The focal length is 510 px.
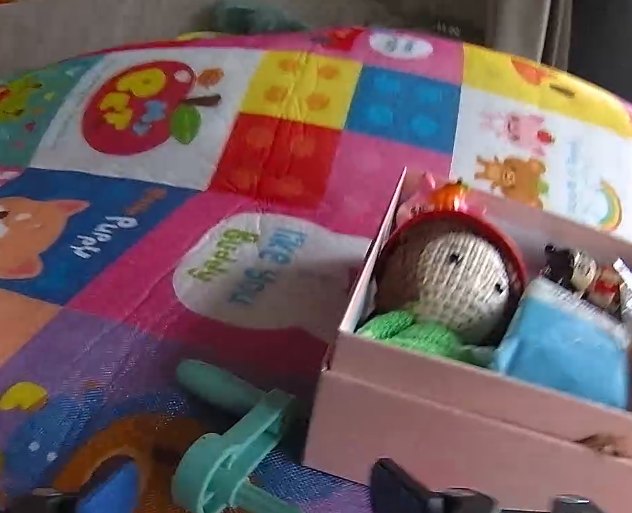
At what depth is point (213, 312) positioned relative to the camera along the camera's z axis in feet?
0.897

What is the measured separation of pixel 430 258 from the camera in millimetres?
231

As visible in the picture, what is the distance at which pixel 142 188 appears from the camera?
1.363 ft

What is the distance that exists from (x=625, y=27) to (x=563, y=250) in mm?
857

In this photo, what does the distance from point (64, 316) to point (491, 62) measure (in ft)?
1.607

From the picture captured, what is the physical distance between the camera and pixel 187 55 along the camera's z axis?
20.11 inches

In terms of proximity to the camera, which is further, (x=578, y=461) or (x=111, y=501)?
(x=578, y=461)

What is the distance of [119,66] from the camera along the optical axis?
512 mm

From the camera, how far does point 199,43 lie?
53.4 centimetres

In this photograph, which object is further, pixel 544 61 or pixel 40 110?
pixel 544 61

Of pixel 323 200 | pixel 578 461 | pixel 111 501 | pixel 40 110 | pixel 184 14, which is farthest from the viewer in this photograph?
pixel 184 14

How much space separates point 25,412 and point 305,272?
0.189m

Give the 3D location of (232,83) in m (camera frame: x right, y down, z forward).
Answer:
(-0.077, -0.172, 0.479)

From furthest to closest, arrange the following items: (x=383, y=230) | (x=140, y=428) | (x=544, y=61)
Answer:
(x=544, y=61) > (x=383, y=230) > (x=140, y=428)

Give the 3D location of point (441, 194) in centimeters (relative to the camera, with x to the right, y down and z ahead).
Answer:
(7.6, -3.9, 30.1)

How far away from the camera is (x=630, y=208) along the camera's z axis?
41.6 cm

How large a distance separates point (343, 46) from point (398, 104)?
0.346ft

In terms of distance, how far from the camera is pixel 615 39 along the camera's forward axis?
2.739 feet

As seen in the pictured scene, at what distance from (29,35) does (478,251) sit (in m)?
1.484

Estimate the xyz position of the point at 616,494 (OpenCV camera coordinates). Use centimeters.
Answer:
(11.8, 8.2, 15.4)

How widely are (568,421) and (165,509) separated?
146 millimetres

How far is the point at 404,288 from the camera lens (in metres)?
0.230

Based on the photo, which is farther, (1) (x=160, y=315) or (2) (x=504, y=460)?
(1) (x=160, y=315)
